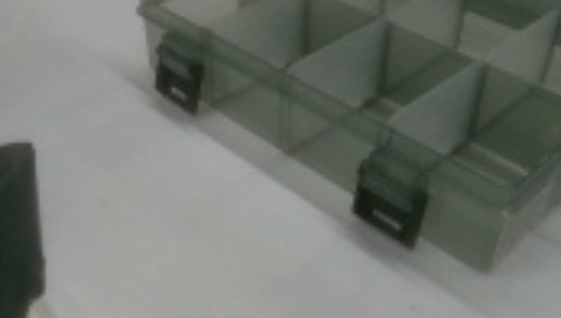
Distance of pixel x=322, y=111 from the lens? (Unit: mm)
263
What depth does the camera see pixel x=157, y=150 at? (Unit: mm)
299
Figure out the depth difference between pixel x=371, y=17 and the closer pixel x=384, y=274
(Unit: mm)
63
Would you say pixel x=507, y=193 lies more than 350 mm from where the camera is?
no
